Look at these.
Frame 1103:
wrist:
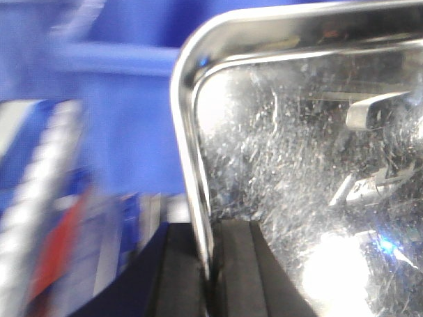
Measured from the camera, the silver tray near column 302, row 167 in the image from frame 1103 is 5.4 inches away.
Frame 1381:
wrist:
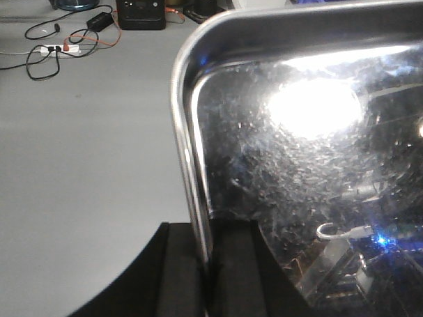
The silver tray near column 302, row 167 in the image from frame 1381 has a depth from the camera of 6.1 inches.
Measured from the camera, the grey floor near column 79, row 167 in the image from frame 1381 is 57.9 inches away.
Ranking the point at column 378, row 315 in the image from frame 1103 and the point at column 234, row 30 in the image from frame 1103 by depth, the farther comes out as the point at column 378, row 315 in the image from frame 1103.
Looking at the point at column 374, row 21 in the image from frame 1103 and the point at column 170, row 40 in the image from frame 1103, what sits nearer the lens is the point at column 374, row 21 in the image from frame 1103.
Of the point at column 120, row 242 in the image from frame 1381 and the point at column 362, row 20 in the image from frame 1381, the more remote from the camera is the point at column 120, row 242 in the image from frame 1381.
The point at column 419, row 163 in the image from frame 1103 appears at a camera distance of 5.7 inches.
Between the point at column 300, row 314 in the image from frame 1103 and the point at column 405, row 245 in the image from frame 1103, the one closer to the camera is the point at column 300, row 314 in the image from frame 1103.
